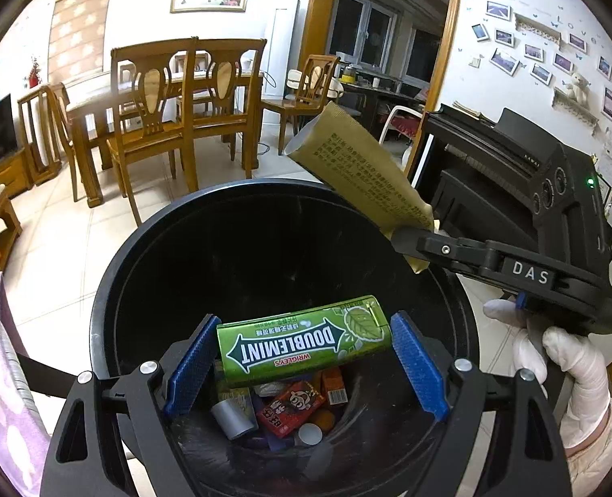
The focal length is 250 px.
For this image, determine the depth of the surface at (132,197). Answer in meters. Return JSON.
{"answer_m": 1.082}
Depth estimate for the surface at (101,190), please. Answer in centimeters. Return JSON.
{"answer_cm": 140.7}
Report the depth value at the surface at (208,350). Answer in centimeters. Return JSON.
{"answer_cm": 9.5}
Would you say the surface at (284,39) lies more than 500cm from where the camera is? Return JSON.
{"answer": false}
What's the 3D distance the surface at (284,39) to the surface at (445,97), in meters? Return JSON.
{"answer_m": 2.092}
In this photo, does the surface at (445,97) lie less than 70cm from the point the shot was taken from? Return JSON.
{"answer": false}
